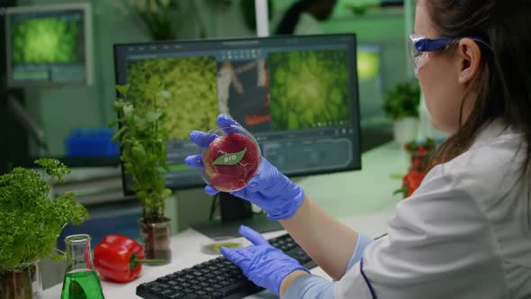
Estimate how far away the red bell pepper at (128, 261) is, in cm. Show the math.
Edge pixels: (93, 262), (163, 262)
True span ≈ 14.7 cm
Apparent span = 163 − 93 = 70 px
Focal length ≈ 650 px
Depth = focal length × true span ÷ apparent span = 650 × 14.7 ÷ 70 = 136.5 cm
